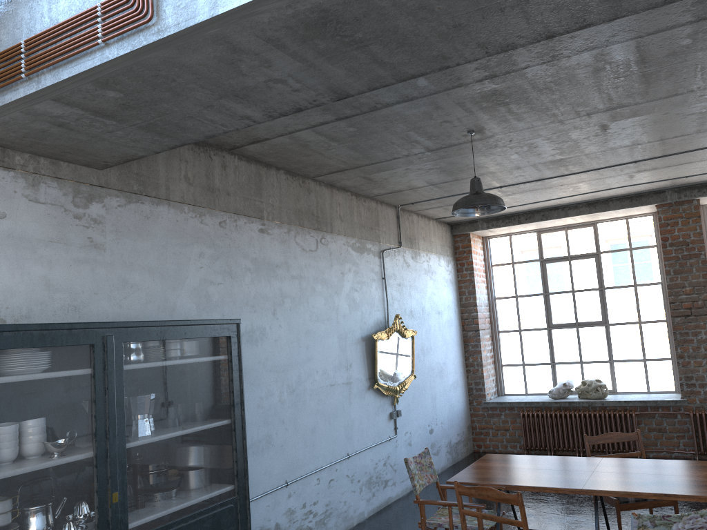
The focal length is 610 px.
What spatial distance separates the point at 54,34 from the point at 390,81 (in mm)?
1657

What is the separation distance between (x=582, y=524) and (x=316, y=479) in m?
2.78

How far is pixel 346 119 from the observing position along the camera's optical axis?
512 centimetres

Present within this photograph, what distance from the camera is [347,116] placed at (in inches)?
199

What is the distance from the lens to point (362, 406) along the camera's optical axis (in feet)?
23.8

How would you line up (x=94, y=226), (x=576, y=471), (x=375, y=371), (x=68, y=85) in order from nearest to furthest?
1. (x=68, y=85)
2. (x=94, y=226)
3. (x=576, y=471)
4. (x=375, y=371)

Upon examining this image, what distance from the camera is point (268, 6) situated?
2417 mm

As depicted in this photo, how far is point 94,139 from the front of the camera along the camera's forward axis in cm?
378

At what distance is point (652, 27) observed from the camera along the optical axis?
3858mm

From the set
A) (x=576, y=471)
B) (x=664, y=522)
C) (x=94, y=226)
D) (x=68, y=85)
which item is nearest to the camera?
(x=68, y=85)

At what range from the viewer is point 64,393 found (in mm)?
3351

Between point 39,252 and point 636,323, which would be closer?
point 39,252

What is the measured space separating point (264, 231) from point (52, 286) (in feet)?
7.74

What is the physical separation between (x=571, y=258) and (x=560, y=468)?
6085 millimetres

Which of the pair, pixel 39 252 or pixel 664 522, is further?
pixel 39 252

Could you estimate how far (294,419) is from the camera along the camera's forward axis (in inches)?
239

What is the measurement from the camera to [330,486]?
6485mm

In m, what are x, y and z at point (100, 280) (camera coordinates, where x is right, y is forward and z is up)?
(-1.78, 4.31, -0.11)

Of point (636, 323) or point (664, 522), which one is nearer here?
point (664, 522)

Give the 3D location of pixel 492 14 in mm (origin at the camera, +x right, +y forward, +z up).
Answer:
(593, 2612, 1068)

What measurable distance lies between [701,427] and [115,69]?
8.97 meters

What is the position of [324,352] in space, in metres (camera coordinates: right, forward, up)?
(-0.32, 6.69, -0.95)

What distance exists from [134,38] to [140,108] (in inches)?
27.8
